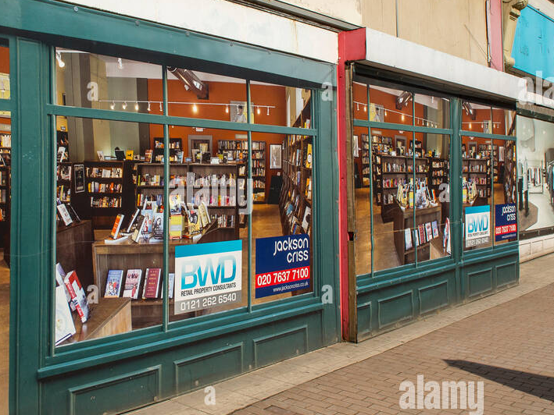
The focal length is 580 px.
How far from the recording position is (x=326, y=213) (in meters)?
7.49

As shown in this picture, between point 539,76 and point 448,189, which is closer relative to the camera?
point 448,189

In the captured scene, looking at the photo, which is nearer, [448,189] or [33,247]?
[33,247]

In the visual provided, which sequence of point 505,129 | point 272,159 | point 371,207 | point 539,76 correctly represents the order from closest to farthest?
point 272,159, point 371,207, point 505,129, point 539,76

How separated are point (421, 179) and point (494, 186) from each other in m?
2.77

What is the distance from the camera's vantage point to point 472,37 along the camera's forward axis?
36.3 feet

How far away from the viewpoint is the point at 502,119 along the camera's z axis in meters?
12.1

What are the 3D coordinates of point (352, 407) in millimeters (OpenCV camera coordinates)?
(667, 1815, 5317)

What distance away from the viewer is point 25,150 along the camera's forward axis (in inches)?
172

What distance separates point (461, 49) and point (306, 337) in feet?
20.6

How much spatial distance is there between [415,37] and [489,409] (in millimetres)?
6058

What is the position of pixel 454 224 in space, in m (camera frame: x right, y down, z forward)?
(2.95, 0.30, 10.24)

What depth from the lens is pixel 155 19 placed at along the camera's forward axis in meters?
5.45

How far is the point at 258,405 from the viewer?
531cm

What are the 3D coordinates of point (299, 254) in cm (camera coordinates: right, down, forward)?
(26, 58, 714)

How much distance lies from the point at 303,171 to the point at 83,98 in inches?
124

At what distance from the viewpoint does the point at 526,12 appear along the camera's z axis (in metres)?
14.0

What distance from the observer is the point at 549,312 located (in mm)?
9687

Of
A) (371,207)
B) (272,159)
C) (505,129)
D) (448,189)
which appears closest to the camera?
(272,159)

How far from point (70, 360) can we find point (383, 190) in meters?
5.52

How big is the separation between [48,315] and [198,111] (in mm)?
2529

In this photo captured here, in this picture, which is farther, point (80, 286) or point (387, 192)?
point (387, 192)

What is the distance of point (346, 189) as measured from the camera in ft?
25.4
